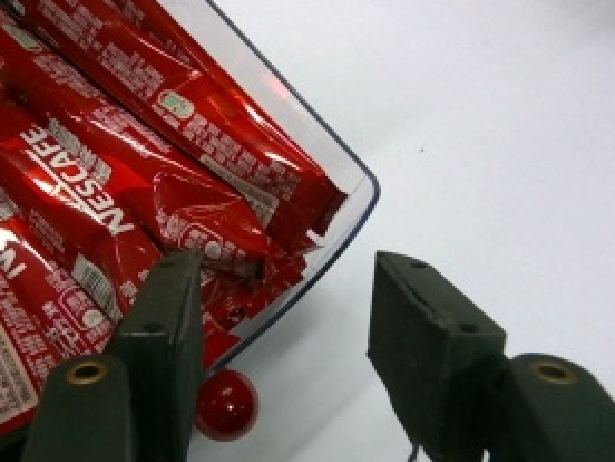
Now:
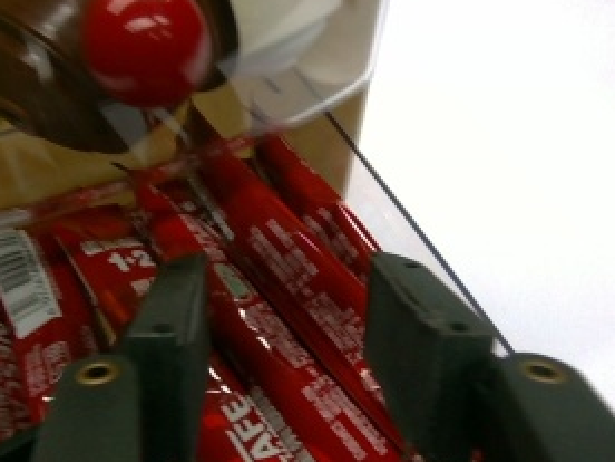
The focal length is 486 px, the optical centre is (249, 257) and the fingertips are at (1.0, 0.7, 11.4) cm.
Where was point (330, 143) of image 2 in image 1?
out of view
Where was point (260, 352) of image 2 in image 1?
[52, 89]
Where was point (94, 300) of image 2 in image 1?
out of view
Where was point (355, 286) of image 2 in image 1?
[144, 41]
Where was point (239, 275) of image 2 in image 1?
[30, 35]
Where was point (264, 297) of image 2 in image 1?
[55, 51]
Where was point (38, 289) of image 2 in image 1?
out of view
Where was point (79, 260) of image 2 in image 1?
out of view
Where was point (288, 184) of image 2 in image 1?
out of view
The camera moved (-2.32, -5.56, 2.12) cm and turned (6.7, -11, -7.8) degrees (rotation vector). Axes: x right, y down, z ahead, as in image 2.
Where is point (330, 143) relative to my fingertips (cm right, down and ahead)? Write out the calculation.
In image 1: out of view, so can't triangulate
Estimated depth ≈ 14.4 cm
Right of the camera = (x - centre x) · depth / focal length = (330 - 249) · 14.4 / 486 = 2.4 cm
Down from the camera = (y - centre y) · depth / focal length = (143 - 257) · 14.4 / 486 = -3.4 cm
From the fingertips = (right, down, depth) - fingertips = (2.4, -3.4, 14.4) - (1.0, 0.7, 11.4) = (1.4, -4.1, 3.0) cm
Between the fingers? no
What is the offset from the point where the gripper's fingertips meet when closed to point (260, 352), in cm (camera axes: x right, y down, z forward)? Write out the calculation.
In image 1: (52, 89)
Lens distortion: small
Without the rotation = (52, 89) rotated by (-6.7, 11, 7.8) degrees = (177, 140)
Disparity in y = 140 - 352 = -212 px
Pixels from centre = 140 - 257 = -117 px
Depth = (focal length · move down - pixels from centre · move ahead) / disparity = (486 · (-5.56) - (-117) · 2.12) / (-212) = (-2702.16 - (-248.04)) / (-212) = -2454.12 / (-212) = 11.6 cm
Right of the camera = (x - centre x) · depth / focal length = (260 - 249) · 11.6 / 486 = 0.3 cm
Down from the camera = (y - centre y) · depth / focal length = (352 - 257) · 11.6 / 486 = 2.3 cm
From the fingertips = (right, down, depth) - fingertips = (0.3, 2.3, 11.6) - (1.0, 0.7, 11.4) = (-0.7, 1.6, 0.2) cm
Between the fingers? maybe
